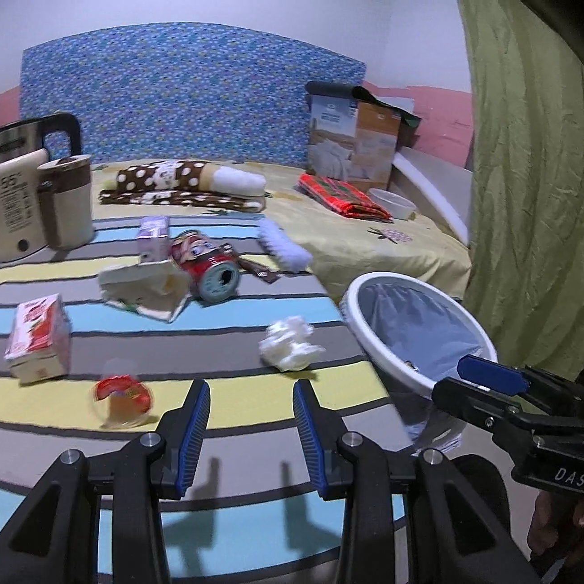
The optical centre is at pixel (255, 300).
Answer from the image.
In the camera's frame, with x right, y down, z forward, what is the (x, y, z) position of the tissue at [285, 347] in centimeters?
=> (2.5, 2.6, 21.8)
